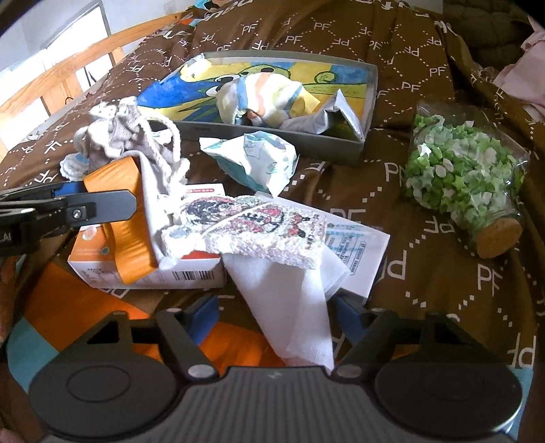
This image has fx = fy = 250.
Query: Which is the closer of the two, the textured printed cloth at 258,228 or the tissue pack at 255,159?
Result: It's the textured printed cloth.
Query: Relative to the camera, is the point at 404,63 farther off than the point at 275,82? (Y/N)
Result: Y
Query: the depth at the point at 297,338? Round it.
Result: It's 0.14 m away.
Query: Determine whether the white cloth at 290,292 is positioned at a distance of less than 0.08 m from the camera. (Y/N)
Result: N
